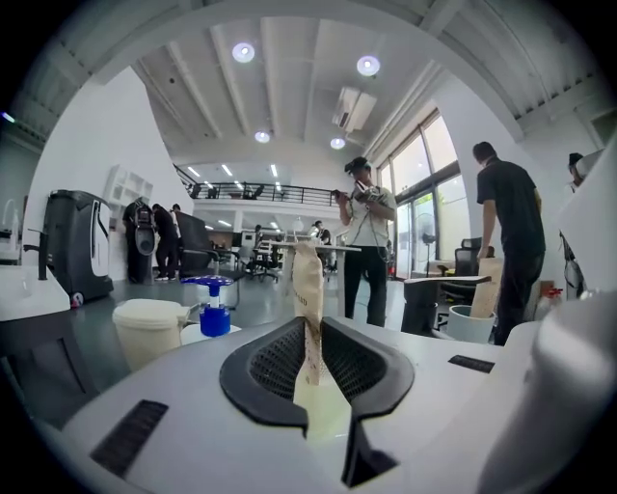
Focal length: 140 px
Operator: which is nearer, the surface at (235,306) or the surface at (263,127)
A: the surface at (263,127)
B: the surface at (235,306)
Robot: B
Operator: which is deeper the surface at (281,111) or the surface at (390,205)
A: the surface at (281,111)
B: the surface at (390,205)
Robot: A
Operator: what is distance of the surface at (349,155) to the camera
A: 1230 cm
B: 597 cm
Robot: B
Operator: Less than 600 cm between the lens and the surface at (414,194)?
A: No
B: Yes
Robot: B
